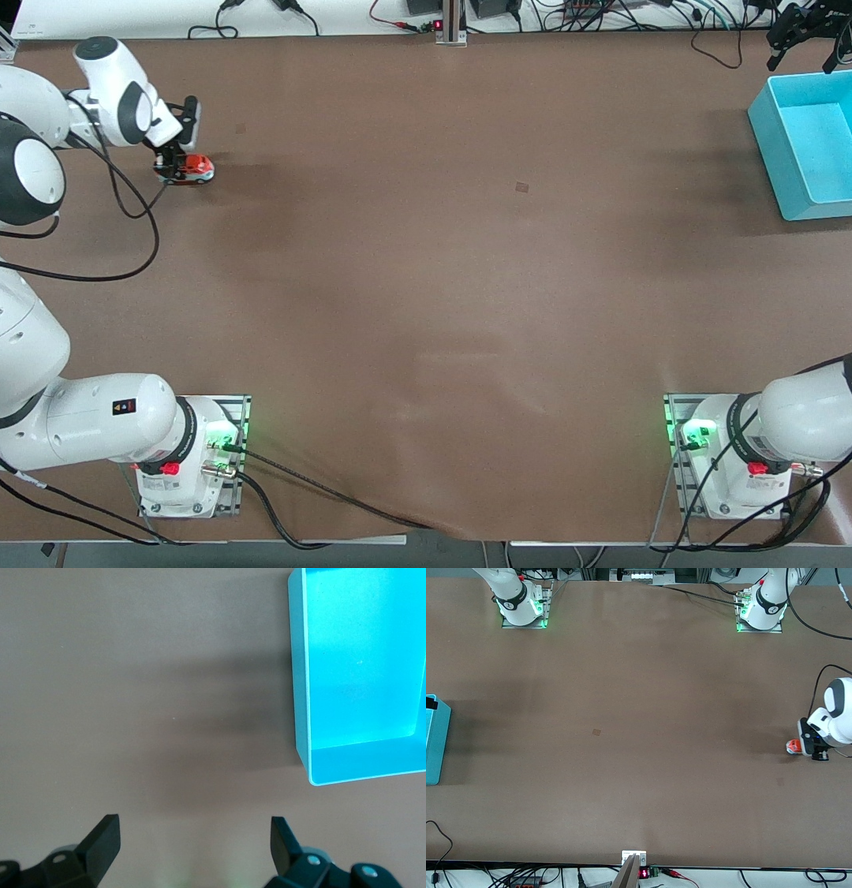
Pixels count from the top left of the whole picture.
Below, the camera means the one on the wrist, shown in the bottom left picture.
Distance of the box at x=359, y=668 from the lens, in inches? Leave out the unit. 17
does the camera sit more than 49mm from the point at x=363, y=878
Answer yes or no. yes
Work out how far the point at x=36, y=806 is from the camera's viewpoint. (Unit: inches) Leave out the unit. 21
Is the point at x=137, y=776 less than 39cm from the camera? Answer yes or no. no
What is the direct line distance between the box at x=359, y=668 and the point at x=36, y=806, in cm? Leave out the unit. 69
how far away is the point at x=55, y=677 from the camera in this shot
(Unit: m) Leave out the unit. 0.44
